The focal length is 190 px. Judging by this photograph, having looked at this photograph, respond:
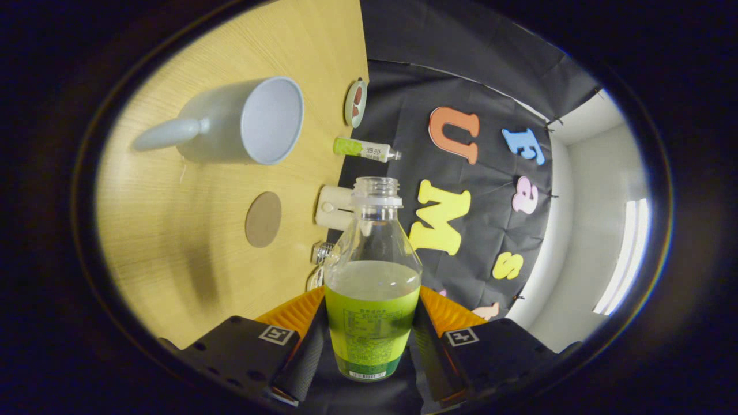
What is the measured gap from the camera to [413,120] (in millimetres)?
756

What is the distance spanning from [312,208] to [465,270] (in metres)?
0.85

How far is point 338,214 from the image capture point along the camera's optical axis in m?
0.50

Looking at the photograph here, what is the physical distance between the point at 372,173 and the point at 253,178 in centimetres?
58.2

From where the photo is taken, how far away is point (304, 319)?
0.08m

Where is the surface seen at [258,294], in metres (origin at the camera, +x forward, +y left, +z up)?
(0.302, 0.249, -0.205)

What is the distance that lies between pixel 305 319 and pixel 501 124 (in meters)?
1.24

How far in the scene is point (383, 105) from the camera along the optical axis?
734mm

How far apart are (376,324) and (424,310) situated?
31 millimetres

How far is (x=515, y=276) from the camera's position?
90.1cm

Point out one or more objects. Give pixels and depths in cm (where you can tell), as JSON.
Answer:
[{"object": "cup", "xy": [248, 123]}, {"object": "coaster", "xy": [263, 219], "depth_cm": 30.6}, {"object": "small bottle", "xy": [364, 149], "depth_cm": 53.5}, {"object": "table", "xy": [173, 242]}, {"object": "little dish", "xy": [356, 103], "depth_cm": 56.8}]

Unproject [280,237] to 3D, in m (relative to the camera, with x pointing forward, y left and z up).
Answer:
(0.380, 0.212, -0.069)

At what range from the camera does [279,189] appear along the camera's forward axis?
34.2 cm

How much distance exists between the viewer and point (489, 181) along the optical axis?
0.82 metres

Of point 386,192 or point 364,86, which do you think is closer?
point 386,192

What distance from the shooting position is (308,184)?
467mm

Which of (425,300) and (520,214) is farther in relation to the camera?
(520,214)
